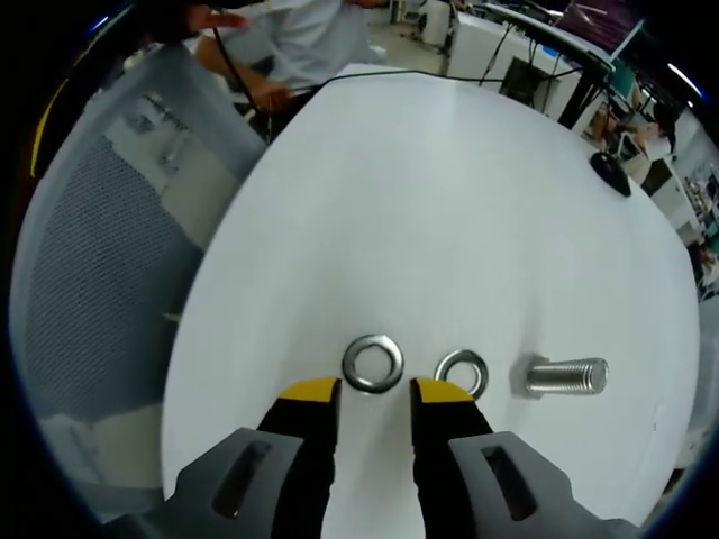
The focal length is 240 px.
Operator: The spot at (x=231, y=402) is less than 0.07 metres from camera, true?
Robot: No
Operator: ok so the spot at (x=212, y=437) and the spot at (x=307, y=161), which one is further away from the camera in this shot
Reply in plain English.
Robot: Looks like the spot at (x=307, y=161).
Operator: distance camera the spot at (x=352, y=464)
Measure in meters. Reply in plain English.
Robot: Somewhere near 0.108 metres.
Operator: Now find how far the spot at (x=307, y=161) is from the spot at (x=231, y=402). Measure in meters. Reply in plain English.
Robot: Estimated: 0.196 metres.
